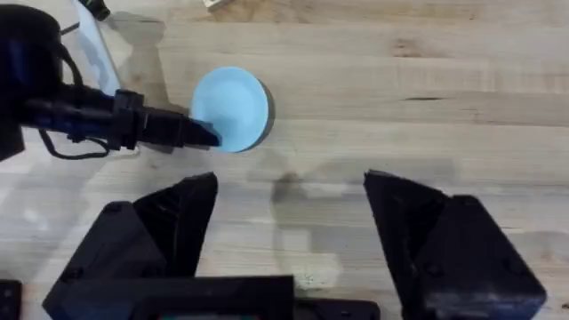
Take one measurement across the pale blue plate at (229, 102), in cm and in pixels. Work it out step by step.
True span ≈ 11.2 cm
Edges: (205, 75), (259, 138)
Span in the image = √((259 - 205)² + (138 - 75)²) = 83 px
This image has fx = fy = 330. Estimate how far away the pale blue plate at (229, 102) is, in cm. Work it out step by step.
Distance = focal length · true span / span in the image = 330 · 11.2 / 83 = 44.5 cm
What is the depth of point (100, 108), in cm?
34.4
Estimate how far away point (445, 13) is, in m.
0.451
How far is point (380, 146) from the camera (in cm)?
44.6
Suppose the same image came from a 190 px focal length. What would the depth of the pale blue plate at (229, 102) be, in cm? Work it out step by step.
Distance = focal length · true span / span in the image = 190 · 11.2 / 83 = 25.6 cm
